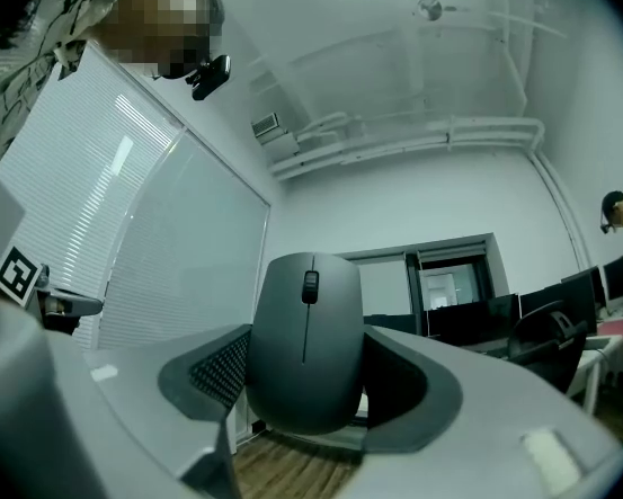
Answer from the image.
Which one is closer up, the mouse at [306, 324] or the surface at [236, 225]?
mouse at [306, 324]

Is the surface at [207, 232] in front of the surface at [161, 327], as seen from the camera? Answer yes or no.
No

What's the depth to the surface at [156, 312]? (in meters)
0.744

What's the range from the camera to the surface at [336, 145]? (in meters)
1.582

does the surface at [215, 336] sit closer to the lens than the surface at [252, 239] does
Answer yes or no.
Yes

